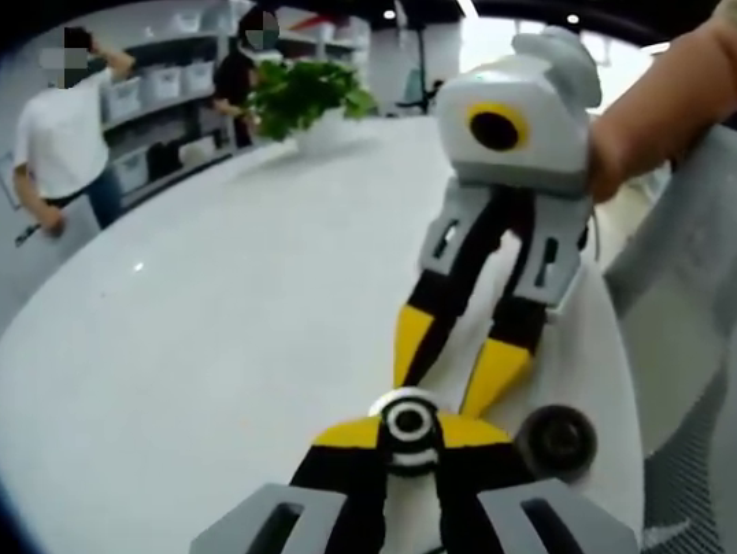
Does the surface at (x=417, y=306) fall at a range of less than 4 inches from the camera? nope
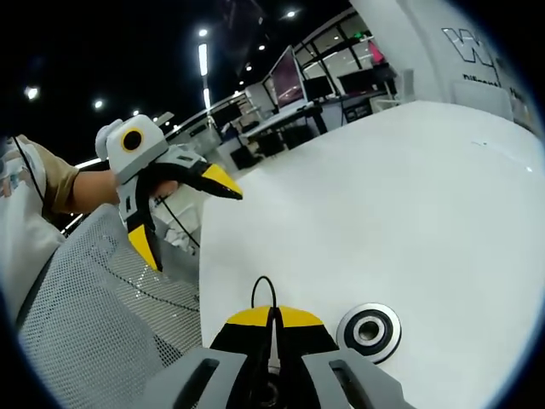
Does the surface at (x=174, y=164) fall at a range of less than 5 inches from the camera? nope
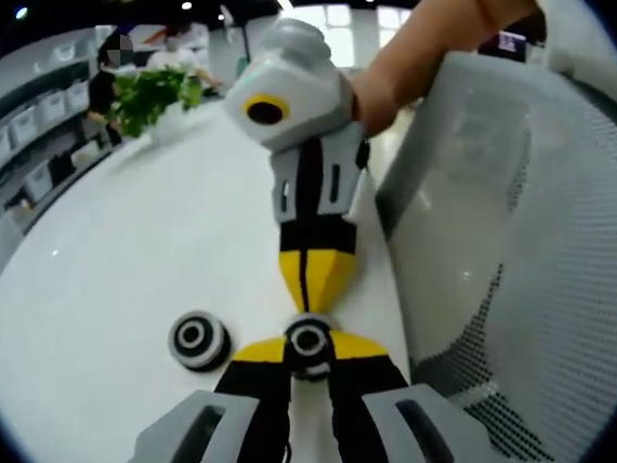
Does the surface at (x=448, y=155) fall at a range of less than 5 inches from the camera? nope
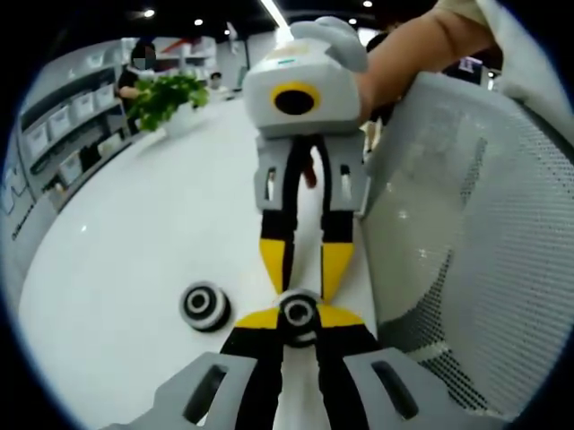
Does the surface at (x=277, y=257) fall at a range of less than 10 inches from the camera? yep
